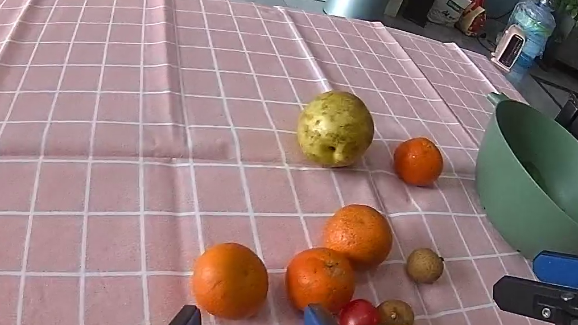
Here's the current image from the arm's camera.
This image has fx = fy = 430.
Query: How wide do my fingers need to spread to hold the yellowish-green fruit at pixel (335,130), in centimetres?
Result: About 6.2 cm.
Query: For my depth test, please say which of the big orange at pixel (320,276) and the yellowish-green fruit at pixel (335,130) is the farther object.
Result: The yellowish-green fruit.
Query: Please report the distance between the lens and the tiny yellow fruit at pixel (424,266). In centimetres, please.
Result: About 29.2 cm.
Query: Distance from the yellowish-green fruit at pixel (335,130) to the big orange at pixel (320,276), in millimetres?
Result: About 126 mm.
